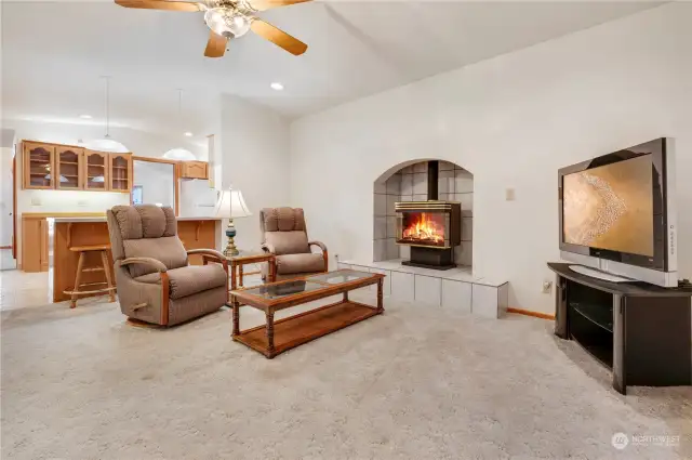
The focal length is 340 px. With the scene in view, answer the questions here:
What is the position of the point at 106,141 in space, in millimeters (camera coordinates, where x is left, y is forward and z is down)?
(3066, 4414, -1135)

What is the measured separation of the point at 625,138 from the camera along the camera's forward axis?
2.67m

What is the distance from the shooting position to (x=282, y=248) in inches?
169

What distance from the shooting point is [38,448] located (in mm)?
1366

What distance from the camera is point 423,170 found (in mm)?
4555

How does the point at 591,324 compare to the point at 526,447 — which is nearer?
the point at 526,447

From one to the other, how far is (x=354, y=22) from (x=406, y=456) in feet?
9.86

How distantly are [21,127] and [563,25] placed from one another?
779 cm

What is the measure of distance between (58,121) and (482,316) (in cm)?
736

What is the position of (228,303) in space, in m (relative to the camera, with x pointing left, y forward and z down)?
(1.14, 3.36, 0.72)

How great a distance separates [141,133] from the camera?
682cm

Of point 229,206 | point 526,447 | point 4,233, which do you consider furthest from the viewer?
point 4,233

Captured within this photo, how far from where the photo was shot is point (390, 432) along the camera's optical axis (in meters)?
1.49

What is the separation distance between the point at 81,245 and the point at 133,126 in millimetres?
3597

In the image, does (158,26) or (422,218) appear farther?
(422,218)

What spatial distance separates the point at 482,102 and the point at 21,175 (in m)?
7.08

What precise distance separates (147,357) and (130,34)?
2.74m

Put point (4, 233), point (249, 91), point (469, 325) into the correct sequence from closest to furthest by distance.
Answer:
1. point (469, 325)
2. point (249, 91)
3. point (4, 233)

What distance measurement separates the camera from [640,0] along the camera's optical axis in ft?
8.15

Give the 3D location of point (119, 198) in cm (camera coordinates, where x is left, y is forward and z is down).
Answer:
(448, 682, -62)

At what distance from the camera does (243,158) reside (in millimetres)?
4949

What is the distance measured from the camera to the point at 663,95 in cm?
251
